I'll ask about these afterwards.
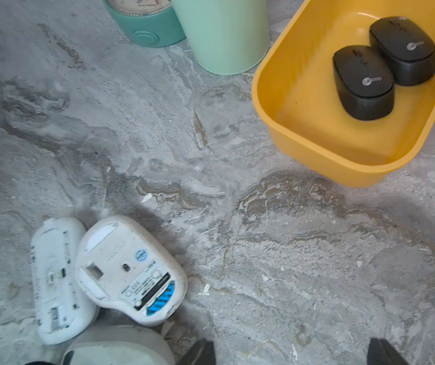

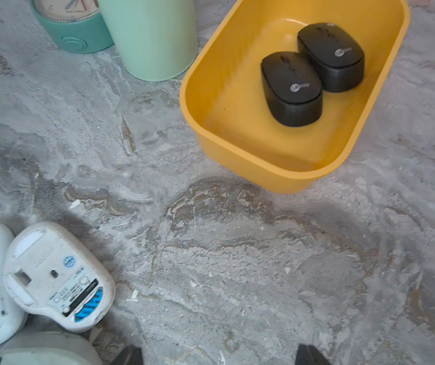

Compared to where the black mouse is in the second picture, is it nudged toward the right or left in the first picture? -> right
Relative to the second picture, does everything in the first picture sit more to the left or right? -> right
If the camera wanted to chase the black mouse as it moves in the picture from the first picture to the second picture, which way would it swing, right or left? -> left
